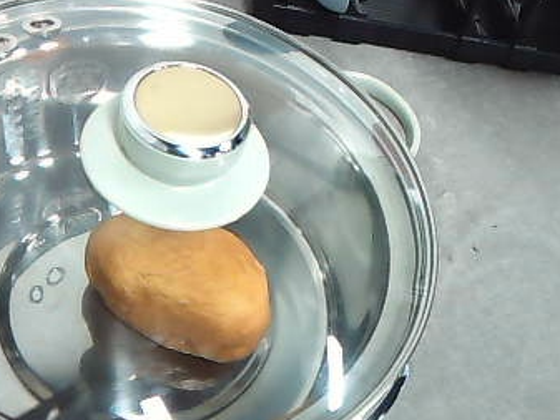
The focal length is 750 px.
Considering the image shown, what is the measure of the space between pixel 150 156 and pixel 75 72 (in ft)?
0.412

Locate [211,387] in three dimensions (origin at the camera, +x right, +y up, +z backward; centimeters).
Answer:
(-3.5, -9.1, -39.3)

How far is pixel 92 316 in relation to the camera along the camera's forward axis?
0.407m

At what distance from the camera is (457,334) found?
0.487 meters

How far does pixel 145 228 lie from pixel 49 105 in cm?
8.1

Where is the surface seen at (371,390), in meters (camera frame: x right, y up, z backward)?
(0.036, -0.072, -0.297)

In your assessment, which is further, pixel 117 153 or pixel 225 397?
pixel 225 397

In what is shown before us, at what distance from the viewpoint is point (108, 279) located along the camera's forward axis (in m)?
0.355

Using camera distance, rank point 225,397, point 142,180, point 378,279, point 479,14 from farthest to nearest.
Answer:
point 479,14, point 225,397, point 378,279, point 142,180

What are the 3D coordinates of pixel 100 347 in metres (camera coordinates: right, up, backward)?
(-0.091, -0.070, -0.397)

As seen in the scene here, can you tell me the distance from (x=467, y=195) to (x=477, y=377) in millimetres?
151

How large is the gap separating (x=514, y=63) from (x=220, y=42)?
0.363m

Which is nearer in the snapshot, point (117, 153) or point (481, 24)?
point (117, 153)

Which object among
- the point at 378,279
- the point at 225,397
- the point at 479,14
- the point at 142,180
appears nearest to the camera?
the point at 142,180

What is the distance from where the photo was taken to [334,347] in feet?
1.322

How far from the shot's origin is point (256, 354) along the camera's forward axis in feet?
1.333

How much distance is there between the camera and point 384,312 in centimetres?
33.1

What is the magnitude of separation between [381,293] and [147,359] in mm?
126

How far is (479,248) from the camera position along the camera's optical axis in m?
0.535

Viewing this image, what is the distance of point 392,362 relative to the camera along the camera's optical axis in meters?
0.306

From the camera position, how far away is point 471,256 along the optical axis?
52.9cm

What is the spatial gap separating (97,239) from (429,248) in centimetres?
15.5

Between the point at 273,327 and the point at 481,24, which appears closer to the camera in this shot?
the point at 273,327
